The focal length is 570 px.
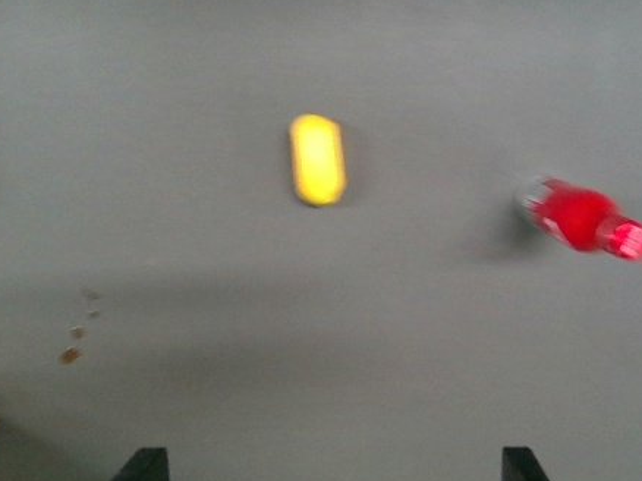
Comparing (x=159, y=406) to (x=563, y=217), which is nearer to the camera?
(x=563, y=217)

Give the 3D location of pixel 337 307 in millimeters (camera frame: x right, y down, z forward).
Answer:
(18, 69, 580)

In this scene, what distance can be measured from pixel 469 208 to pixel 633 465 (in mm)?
367

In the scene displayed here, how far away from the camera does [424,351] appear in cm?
58.9

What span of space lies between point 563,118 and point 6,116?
0.525 meters

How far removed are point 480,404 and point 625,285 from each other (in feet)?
0.655

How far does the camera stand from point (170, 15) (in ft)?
1.722

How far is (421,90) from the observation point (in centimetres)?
53.3

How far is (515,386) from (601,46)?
356 millimetres

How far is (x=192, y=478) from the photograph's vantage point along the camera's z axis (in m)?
0.625

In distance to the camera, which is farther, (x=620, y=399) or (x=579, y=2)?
(x=620, y=399)

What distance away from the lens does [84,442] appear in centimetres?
61.7

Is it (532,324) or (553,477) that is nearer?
(532,324)

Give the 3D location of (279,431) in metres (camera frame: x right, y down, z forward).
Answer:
(-0.045, 0.209, 0.611)

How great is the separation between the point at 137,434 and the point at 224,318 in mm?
166

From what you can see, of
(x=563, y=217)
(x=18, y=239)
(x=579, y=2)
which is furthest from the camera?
(x=18, y=239)

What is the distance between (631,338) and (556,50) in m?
0.312

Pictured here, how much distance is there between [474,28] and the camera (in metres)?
0.521

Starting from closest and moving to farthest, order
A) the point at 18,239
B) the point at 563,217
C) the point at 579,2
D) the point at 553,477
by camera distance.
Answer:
the point at 563,217
the point at 579,2
the point at 18,239
the point at 553,477

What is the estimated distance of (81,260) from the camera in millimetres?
575

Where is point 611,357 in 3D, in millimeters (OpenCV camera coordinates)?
(317, 127, 587)

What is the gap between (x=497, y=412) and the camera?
1.976 ft

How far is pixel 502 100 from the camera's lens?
53.4cm
